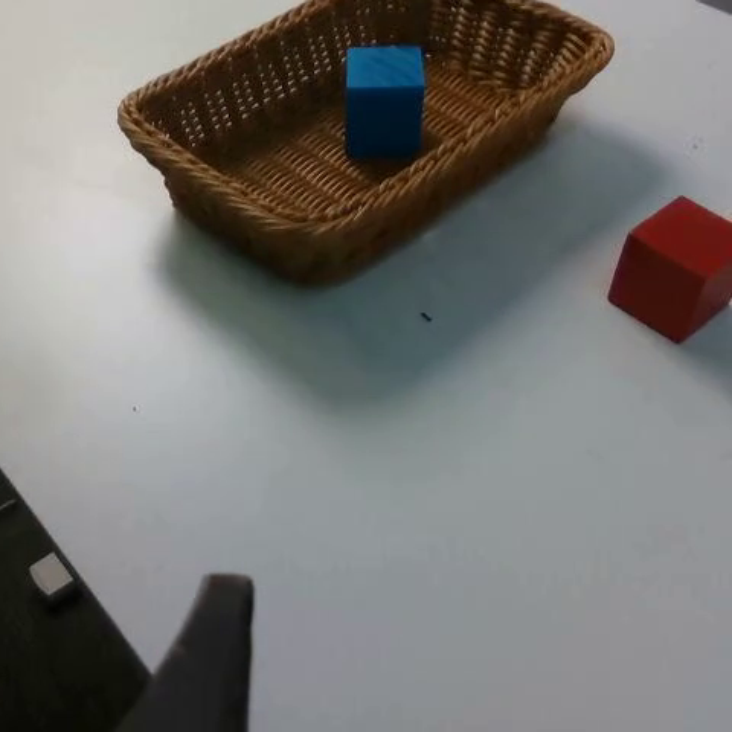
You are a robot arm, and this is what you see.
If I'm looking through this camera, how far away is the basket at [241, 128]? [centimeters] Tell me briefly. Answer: The z-distance from the camera to the basket at [241, 128] is 65.9 cm.
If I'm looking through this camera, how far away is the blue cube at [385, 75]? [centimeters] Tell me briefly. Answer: The z-distance from the camera to the blue cube at [385, 75] is 60.2 cm.
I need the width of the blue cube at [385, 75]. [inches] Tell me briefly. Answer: The real-world width of the blue cube at [385, 75] is close to 1.9 in.
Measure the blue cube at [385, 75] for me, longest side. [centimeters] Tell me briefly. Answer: Tip to tip, the blue cube at [385, 75] measures about 7.1 cm.
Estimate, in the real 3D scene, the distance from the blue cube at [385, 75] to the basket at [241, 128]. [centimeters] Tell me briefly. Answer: From the blue cube at [385, 75] to the basket at [241, 128] it is 11.0 cm.
